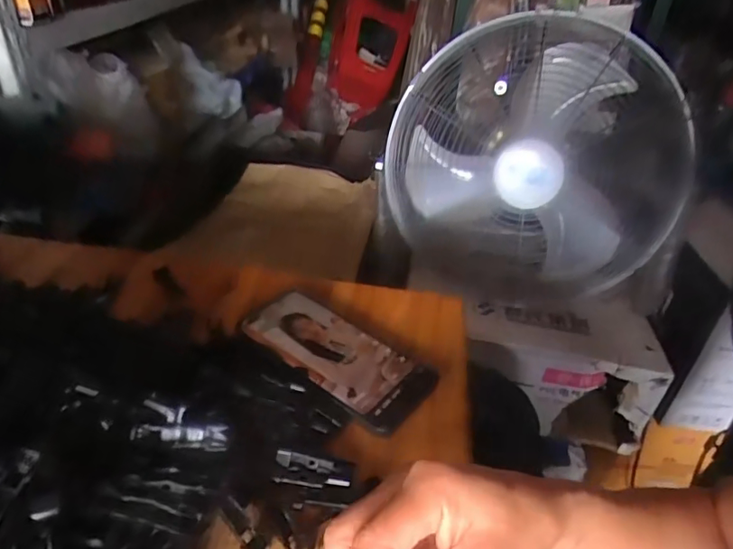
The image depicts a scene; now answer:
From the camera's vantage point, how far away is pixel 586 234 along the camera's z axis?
2.568 feet

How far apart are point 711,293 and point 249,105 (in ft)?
6.86

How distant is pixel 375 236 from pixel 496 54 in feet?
1.15

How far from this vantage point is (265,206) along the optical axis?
1.28 m

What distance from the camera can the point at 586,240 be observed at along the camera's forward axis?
0.79m

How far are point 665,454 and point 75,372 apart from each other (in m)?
1.06

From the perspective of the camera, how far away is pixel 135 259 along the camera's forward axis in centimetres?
54.8

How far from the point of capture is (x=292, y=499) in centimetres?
33.9

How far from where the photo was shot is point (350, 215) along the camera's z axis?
125.8 centimetres

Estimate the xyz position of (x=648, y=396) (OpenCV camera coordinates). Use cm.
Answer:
(43.9, 19.0, 83.5)

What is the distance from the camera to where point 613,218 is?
77.7 centimetres

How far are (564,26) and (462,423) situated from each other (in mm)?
551

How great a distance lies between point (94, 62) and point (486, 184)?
3.329 ft

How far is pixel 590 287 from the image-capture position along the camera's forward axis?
0.83 m

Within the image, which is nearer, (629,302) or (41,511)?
(41,511)

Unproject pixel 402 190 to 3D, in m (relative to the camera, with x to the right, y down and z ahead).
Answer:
(0.058, -0.137, 0.881)

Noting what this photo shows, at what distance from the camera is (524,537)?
0.23 metres

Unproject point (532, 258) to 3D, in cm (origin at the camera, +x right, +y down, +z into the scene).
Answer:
(25.6, -2.4, 82.9)

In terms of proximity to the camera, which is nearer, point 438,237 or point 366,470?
point 366,470

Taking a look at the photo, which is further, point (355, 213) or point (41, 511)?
point (355, 213)

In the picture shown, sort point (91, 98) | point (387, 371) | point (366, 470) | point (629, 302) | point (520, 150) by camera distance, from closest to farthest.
point (366, 470) < point (387, 371) < point (520, 150) < point (629, 302) < point (91, 98)

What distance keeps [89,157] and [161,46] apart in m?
1.06

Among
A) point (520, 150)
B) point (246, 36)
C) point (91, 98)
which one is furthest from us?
point (246, 36)
